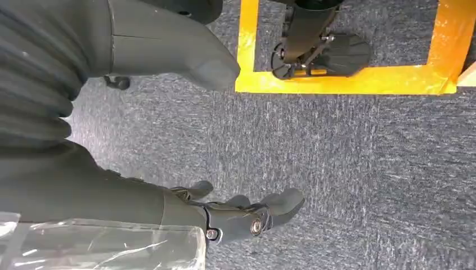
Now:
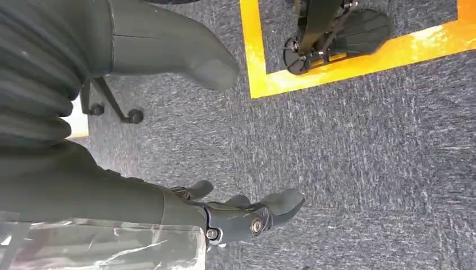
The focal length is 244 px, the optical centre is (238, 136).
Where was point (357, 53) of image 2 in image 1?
[336, 73]
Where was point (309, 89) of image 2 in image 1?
[288, 95]
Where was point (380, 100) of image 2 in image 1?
[347, 121]
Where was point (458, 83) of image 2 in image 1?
[412, 121]
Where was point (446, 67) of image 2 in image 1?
[407, 105]
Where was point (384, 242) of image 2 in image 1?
[322, 243]
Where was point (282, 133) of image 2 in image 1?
[256, 130]
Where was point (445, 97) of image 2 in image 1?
[400, 131]
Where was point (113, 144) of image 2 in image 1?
[96, 104]
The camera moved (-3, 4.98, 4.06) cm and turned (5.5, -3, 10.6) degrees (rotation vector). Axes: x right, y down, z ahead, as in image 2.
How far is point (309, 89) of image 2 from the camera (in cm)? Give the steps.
Match in image 1: (288, 95)
Lens distortion: small
Without the rotation = (288, 95) rotated by (-5.5, 3, -10.6) degrees = (294, 109)
Parallax in y = 109 − 89 = 20 px
Pixels from centre = 109 − 136 = -27 px
Depth = (focal length × move down − pixels from centre × move ahead) / parallax = (244 × 4.98 − (-27) × 4.06) / 20 = (1215.12 − (-109.62)) / 20 = 1324.74 / 20 = 66.2 cm
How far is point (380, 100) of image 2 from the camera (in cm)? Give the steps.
Match in image 1: (347, 121)
Lens distortion: small
Without the rotation = (347, 121) rotated by (-5.5, 3, -10.6) degrees = (359, 123)
Parallax in y = 123 − 100 = 23 px
Pixels from centre = 123 − 136 = -13 px
Depth = (focal length × move down − pixels from centre × move ahead) / parallax = (244 × 4.98 − (-13) × 4.06) / 23 = (1215.12 − (-52.78)) / 23 = 1267.9 / 23 = 55.1 cm
